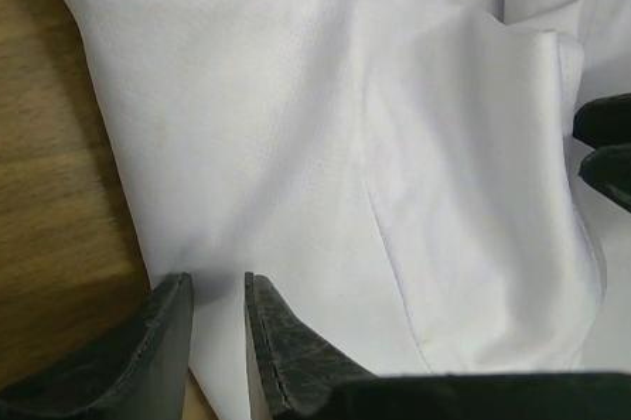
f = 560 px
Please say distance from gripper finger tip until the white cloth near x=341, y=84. 7 centimeters
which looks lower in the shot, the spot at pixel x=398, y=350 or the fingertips the spot at pixel x=398, y=350
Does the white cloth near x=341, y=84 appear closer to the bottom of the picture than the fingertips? no
